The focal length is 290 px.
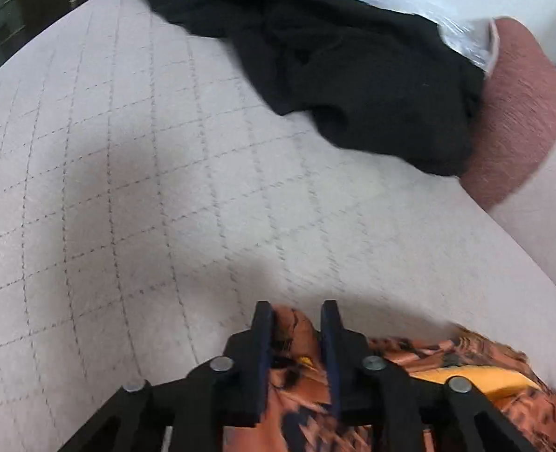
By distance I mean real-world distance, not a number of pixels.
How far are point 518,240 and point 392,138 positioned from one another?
311 mm

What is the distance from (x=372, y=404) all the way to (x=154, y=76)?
10.00 inches

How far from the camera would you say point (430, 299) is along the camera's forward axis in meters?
0.202

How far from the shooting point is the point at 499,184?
283mm

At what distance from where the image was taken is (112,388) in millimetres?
117

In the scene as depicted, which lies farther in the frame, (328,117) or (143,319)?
(328,117)

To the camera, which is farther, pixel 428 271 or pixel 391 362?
pixel 428 271

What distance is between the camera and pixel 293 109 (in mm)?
213

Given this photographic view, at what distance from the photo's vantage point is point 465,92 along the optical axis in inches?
8.61

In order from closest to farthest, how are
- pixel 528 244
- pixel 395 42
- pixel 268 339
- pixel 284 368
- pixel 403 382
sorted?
pixel 403 382
pixel 268 339
pixel 284 368
pixel 395 42
pixel 528 244

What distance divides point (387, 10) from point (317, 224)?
0.653 ft

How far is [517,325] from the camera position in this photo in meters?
0.241

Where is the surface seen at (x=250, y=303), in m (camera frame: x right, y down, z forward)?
(-0.016, 0.044, 0.158)

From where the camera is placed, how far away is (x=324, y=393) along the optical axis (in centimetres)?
11.8

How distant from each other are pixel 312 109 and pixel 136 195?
0.142 metres

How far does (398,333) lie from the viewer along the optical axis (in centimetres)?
17.8

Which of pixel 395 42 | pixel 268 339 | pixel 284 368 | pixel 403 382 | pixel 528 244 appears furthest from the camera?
pixel 528 244

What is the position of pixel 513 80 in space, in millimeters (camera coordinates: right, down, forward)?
(288, -186, 228)

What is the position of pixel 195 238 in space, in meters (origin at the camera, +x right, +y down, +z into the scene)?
(-0.049, 0.007, 0.163)

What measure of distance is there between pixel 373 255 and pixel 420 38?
197 mm

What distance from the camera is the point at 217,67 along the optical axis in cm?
21.9

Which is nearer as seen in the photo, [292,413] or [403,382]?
[403,382]

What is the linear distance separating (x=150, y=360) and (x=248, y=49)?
23.6cm
